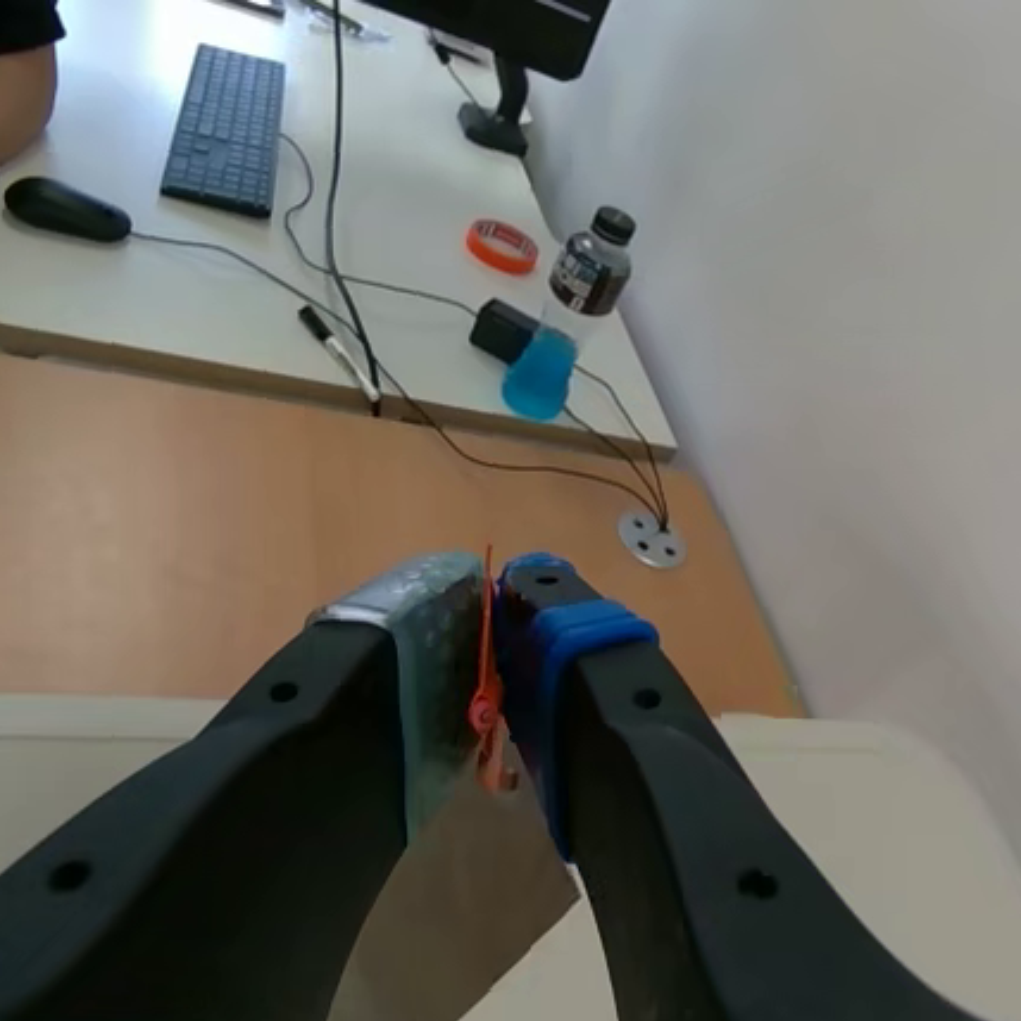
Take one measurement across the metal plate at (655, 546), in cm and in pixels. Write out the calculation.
Physical size ≈ 7.0 cm
Edge pixels: (620, 524), (684, 556)
Apparent size = √((684 - 620)² + (556 - 524)²) = 72 px
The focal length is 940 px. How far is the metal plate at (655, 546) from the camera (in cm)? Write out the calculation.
Distance from the camera = focal length × physical size / apparent size = 940 × 7.0 / 72 = 91.4 cm
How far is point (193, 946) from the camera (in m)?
0.068
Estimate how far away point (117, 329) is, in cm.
79.0
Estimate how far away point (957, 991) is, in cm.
42.3
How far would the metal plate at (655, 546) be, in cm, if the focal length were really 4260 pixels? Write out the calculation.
Distance from the camera = focal length × physical size / apparent size = 4260 × 7.0 / 72 = 414.2 cm
